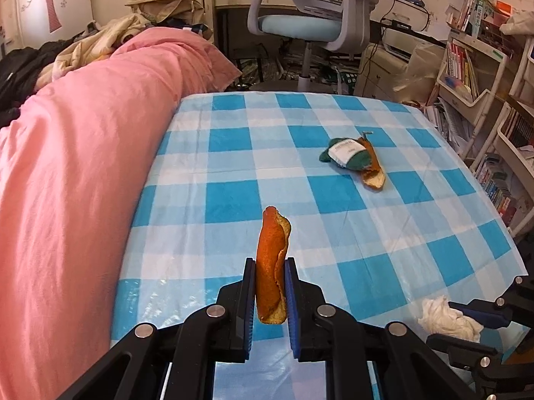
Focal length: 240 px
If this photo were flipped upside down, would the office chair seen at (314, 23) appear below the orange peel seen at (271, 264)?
Yes.

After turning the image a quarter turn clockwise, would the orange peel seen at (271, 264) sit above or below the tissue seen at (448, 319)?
Above.

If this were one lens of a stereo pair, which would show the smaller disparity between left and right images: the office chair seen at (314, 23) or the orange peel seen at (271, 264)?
The office chair.

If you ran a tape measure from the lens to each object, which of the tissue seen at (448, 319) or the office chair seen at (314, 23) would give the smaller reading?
The tissue.

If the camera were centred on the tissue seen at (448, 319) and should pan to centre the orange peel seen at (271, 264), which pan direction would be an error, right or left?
Right.

